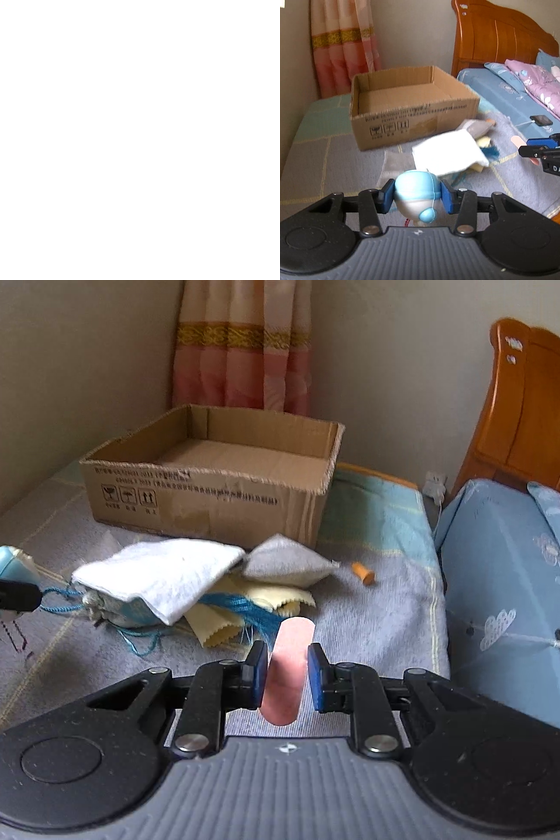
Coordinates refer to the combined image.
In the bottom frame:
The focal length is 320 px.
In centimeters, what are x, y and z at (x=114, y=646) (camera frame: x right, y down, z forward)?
(-12.9, 6.5, 21.7)

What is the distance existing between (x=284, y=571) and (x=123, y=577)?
4.85 inches

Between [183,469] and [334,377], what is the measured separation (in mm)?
970

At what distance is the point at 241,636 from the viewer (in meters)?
0.24

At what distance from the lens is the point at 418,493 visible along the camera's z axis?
0.47m

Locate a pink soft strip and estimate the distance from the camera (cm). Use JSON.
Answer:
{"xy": [288, 668], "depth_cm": 13.9}

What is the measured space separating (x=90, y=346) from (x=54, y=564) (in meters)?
0.43

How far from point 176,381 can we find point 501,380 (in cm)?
97.2

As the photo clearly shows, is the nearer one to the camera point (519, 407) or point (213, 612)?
point (213, 612)

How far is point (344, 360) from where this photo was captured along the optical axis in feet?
3.13

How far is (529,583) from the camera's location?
0.52 m

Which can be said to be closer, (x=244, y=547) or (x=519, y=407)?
(x=244, y=547)

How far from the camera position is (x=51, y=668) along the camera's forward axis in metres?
0.19

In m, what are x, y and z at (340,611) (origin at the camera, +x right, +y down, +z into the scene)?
(0.052, 0.044, 0.267)

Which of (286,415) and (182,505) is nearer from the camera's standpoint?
(182,505)

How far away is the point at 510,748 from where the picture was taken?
1.72 inches

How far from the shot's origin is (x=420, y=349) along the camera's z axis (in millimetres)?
854

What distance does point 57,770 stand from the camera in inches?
1.50
